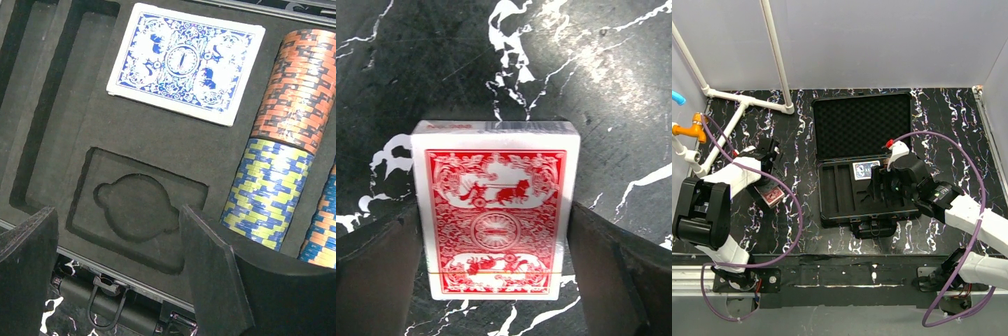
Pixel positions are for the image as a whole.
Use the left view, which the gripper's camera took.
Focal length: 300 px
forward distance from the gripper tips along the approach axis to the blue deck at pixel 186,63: 10.3 cm
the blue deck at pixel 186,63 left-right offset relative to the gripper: 4.6 cm right
